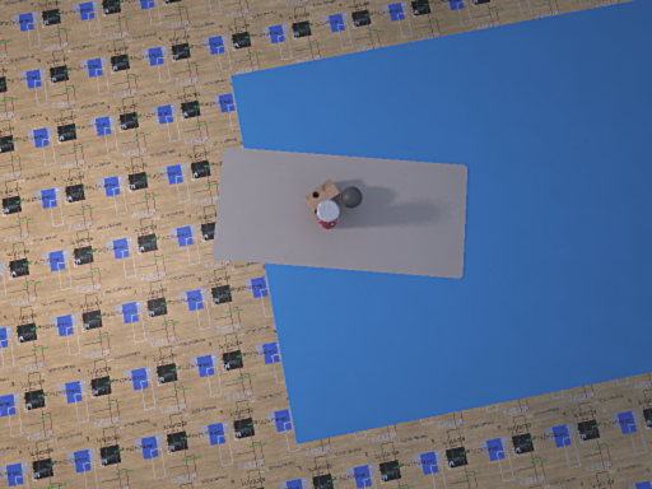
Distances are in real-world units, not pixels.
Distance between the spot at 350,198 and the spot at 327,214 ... 0.11 m
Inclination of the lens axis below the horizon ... 85 degrees
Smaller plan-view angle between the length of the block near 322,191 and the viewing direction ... 56 degrees
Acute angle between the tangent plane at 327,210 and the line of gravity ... 90 degrees
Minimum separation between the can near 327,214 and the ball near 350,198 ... 0.03 m
